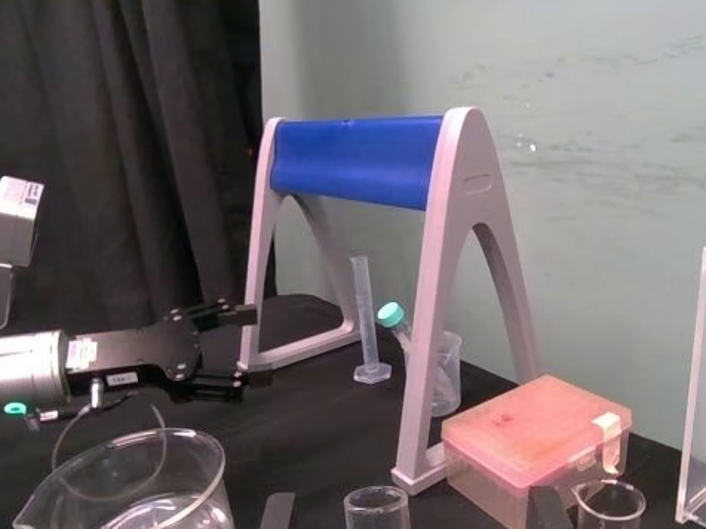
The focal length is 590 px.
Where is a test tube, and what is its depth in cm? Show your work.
Position in the image: (370, 372)
Opposite edges: (369, 278), (372, 382)
Size in pixels = √((372 − 369)² + (382 − 278)²) = 104 px
True size ≈ 11.3 cm
Depth = focal length × true size / size in pixels = 590 × 11.3 / 104 = 64.1 cm
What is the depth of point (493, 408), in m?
0.447
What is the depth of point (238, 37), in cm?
112.6
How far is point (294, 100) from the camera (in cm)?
135.0
